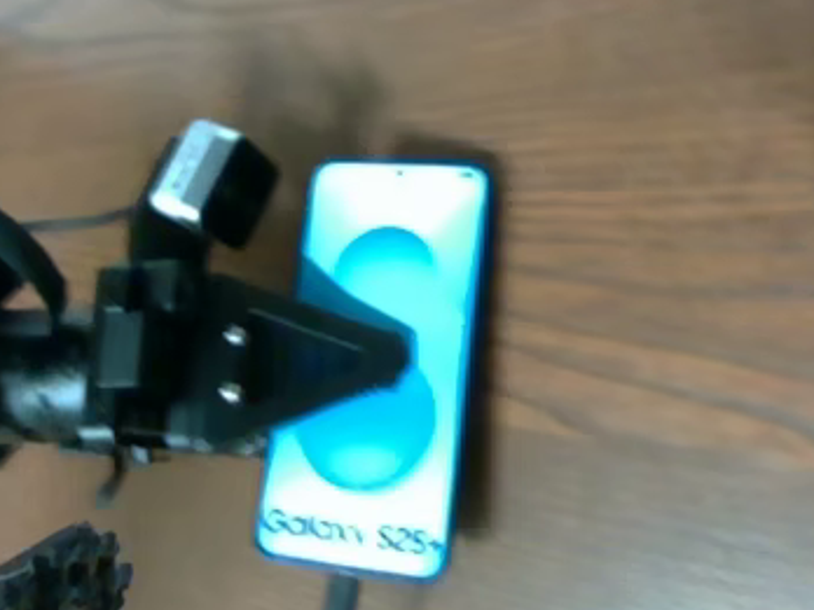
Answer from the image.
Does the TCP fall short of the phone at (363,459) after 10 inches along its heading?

Nope

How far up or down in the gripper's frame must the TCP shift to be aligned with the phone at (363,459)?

You'd move 4.5 inches down.

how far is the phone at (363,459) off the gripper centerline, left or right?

I'd say 1.6 inches left.

